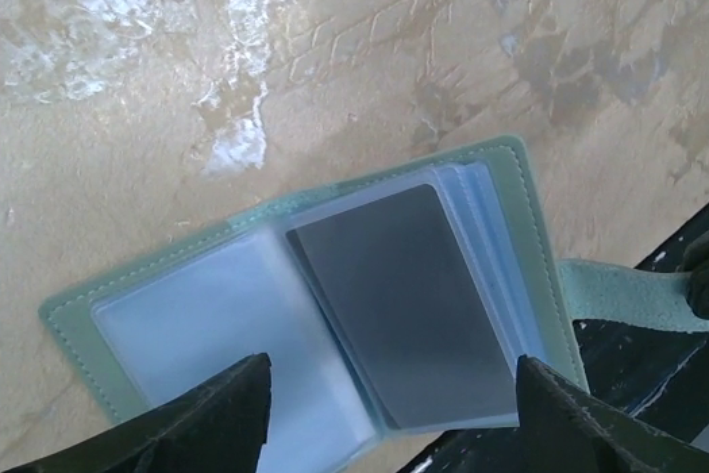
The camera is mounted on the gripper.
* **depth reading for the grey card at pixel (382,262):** 164 millimetres
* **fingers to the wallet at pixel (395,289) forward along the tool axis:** 28 millimetres
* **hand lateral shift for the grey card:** left 3 millimetres
